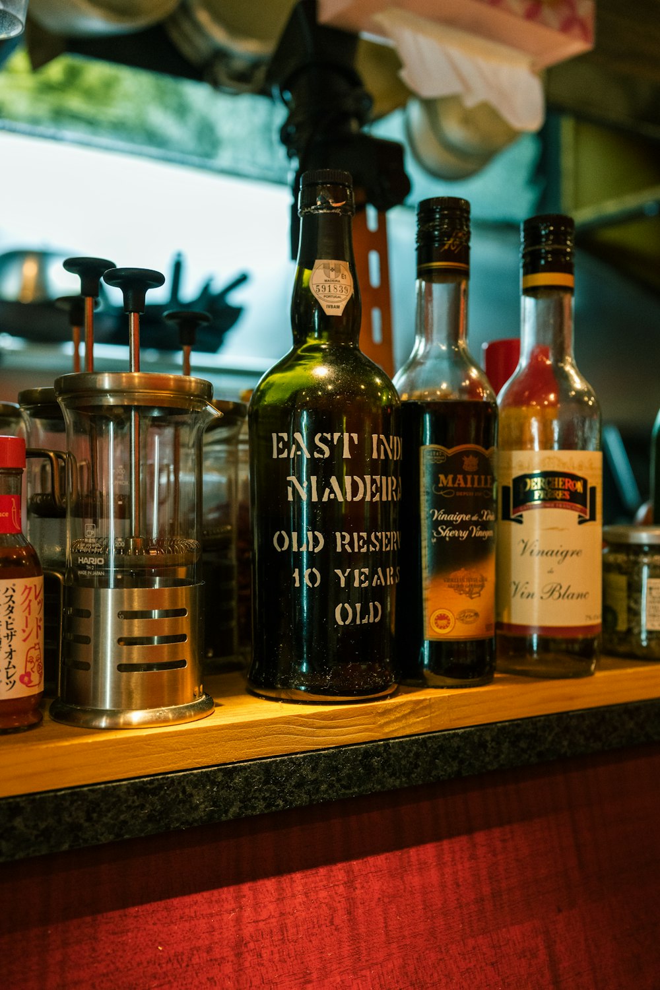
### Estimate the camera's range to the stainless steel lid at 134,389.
71 centimeters.

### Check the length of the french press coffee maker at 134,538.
25 centimeters.

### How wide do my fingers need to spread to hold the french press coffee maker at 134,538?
7 centimeters.

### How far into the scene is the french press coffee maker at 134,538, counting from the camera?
73 centimeters.

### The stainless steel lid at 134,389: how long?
8 centimeters.

